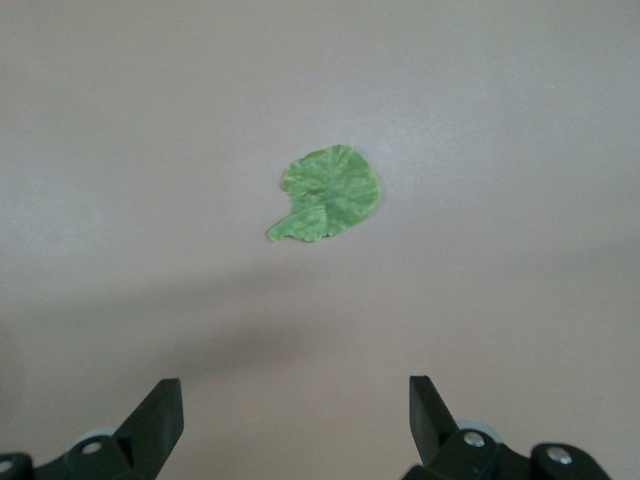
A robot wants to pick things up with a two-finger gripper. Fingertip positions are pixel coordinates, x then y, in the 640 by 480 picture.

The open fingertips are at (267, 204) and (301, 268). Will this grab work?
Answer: No

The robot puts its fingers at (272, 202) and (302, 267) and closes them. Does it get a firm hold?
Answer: No

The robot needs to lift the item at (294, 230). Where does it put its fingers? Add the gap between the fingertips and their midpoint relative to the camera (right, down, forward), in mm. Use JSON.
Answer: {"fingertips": [[299, 203], [319, 246]], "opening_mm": 58, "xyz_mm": [-16, -20, 472]}

